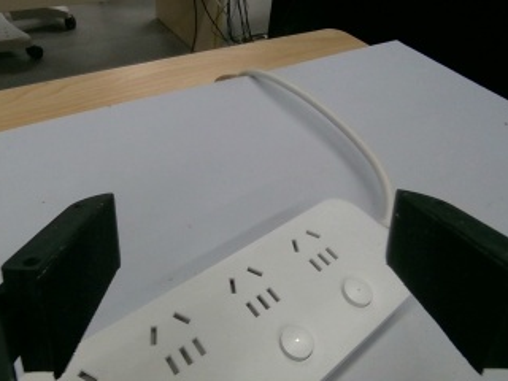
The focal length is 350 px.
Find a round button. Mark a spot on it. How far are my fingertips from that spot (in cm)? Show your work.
Where the fingertips would meet: pixel (247, 213), depth ~ 11.4 cm
Round button: pixel (296, 337), depth ~ 14.7 cm
Forward = object depth - fingertip depth = 14.7 - 11.4 = 3.3 cm
Right of the fingertips ~ 2.4 cm
Down from the fingertips ~ 5.5 cm
Distance = sqrt(forward**2 + right**2 + down**2) = sqrt(3.3**2 + 2.4**2 + 5.5**2) = 6.8 cm
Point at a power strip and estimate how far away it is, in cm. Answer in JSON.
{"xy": [270, 318], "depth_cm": 15.3}
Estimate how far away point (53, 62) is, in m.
1.49
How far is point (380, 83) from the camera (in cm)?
36.8
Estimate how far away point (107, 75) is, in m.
0.36
